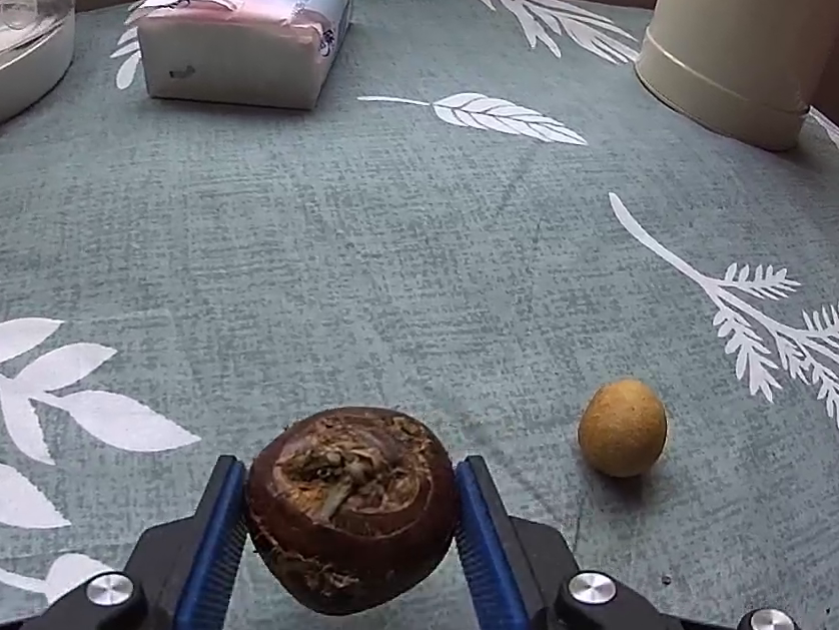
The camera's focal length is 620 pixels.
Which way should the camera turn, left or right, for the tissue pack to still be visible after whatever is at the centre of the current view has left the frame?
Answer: left
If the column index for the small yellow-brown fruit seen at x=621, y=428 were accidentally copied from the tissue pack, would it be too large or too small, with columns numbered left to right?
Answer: too small
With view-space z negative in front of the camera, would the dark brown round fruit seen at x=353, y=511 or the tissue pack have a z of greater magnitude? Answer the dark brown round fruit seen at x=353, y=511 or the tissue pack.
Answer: the tissue pack
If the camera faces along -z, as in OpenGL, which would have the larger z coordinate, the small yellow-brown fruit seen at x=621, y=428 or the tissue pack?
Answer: the small yellow-brown fruit
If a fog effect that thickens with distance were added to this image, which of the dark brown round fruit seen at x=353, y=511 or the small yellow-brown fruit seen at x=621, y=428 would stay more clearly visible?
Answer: the dark brown round fruit
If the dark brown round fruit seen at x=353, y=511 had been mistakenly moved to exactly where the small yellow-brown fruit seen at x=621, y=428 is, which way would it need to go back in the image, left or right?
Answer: left
